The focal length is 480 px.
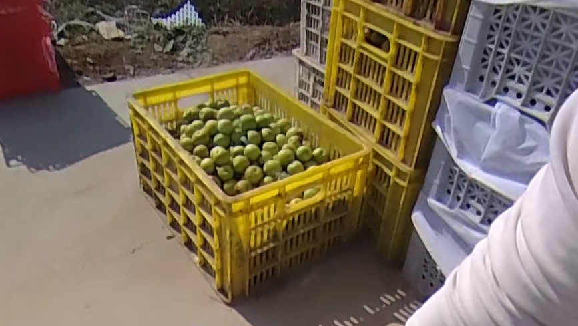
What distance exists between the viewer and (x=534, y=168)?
71.8 cm

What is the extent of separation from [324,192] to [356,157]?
10.2cm

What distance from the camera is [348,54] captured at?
111.1cm

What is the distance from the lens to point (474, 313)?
35.2 cm

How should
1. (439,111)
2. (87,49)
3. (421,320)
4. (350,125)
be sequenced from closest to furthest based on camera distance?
1. (421,320)
2. (439,111)
3. (350,125)
4. (87,49)

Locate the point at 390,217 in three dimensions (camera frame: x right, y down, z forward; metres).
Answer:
(0.231, 0.124, 1.098)

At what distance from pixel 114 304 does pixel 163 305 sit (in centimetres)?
10.1

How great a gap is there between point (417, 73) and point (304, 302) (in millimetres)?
529

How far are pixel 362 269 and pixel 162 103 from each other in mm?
664

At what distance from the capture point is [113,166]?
139.0 centimetres

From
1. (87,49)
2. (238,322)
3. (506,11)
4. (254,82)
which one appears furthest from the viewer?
(87,49)

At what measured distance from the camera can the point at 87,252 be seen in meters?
1.114

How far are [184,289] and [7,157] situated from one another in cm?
80.0

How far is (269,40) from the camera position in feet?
8.168

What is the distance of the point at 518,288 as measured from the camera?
0.300m

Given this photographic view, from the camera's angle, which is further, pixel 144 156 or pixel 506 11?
pixel 144 156

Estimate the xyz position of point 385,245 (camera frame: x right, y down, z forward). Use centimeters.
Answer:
(22.6, 19.3, 112.8)

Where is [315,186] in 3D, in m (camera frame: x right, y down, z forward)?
(0.055, 0.048, 1.012)

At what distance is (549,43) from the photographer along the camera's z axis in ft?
2.219

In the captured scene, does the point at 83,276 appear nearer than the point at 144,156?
Yes

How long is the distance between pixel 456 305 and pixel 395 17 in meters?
0.678

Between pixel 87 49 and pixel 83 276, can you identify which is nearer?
pixel 83 276

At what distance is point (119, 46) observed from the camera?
88.15 inches
